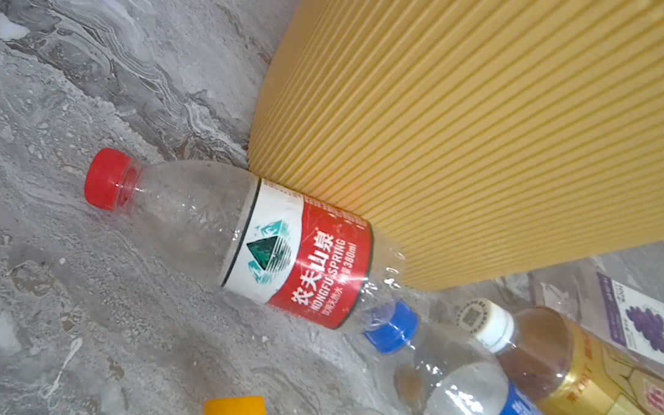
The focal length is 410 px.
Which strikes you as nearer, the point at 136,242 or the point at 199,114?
the point at 136,242

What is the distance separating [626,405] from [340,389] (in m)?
0.17

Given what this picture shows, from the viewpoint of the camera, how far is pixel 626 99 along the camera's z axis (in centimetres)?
16.1

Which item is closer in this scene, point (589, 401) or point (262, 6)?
point (589, 401)

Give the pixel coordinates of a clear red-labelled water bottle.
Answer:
(296, 255)

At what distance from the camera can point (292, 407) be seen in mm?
242

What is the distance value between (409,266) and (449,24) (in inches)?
6.68

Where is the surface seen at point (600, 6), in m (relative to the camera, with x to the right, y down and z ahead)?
(0.071, -0.052, 0.139)

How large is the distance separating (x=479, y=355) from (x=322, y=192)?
0.413 feet

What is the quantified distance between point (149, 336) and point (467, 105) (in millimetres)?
184

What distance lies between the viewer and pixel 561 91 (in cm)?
16.4

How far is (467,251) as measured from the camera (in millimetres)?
265

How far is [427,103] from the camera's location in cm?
18.0

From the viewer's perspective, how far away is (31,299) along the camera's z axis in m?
0.18

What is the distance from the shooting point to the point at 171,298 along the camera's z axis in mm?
223

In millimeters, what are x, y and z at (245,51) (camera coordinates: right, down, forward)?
(-73, -120, 332)

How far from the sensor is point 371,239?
22.5 cm

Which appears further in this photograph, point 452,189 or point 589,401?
point 589,401
